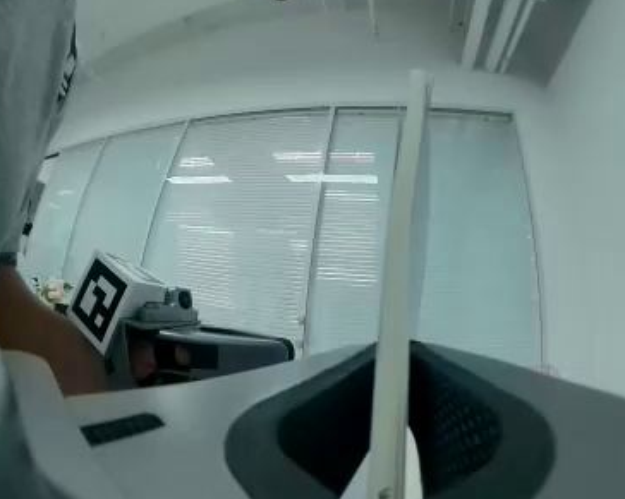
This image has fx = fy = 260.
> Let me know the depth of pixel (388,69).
It's roughly 132.5 cm from the lens.
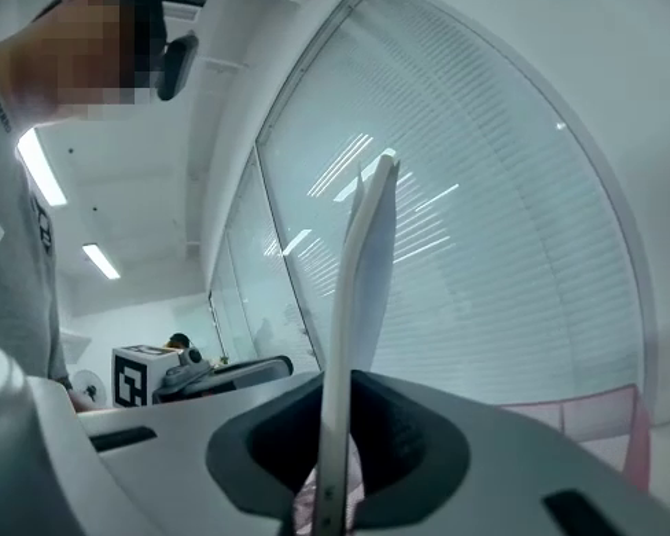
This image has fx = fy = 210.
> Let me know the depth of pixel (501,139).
It's roughly 31.6 cm from the lens.
